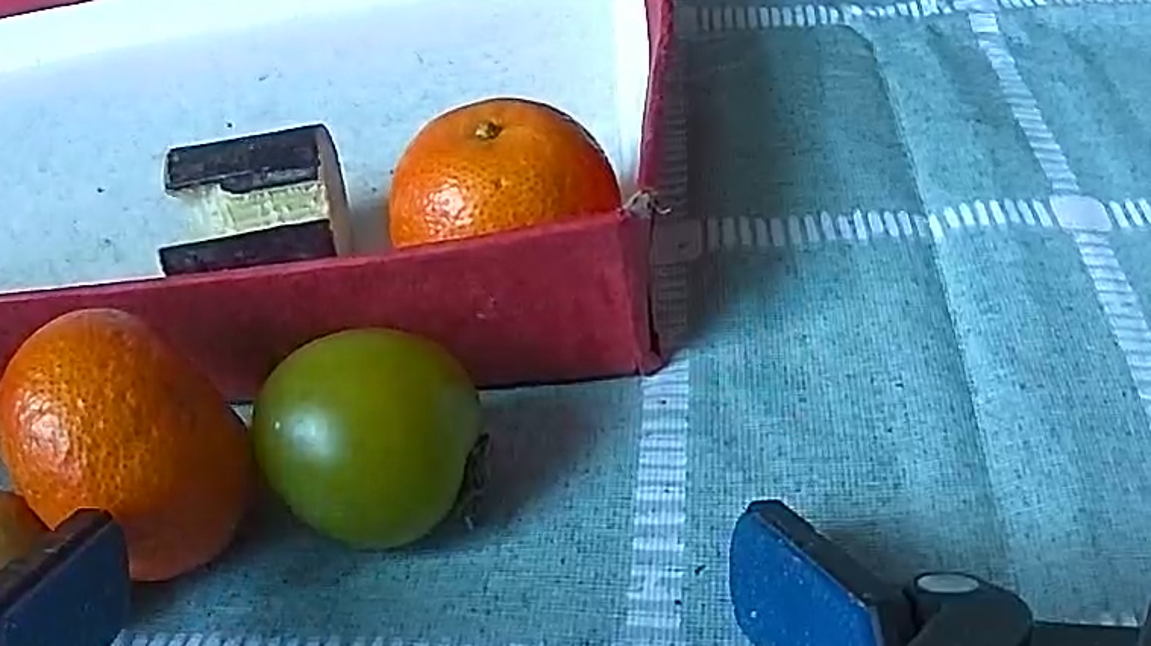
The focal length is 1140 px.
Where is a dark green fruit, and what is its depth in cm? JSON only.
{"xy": [370, 425], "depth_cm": 16.5}
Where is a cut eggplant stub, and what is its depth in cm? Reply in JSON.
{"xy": [261, 199], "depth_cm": 22.0}
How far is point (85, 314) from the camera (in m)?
0.175
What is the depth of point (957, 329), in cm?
19.1
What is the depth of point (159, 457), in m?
0.160
